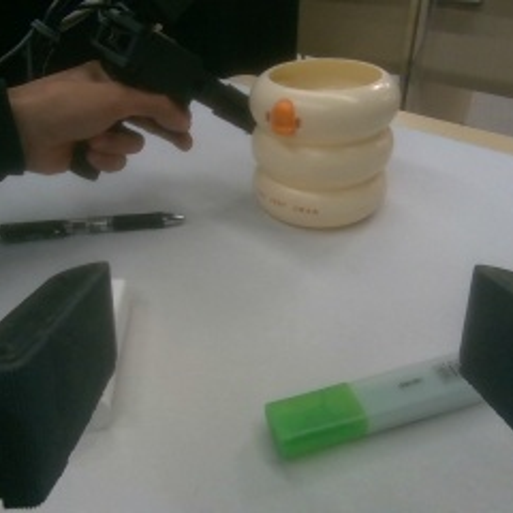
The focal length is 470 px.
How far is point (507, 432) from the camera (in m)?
0.207
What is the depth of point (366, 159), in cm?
30.7
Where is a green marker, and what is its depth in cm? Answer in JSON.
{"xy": [370, 405], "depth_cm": 20.3}
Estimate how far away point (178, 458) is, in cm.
20.4
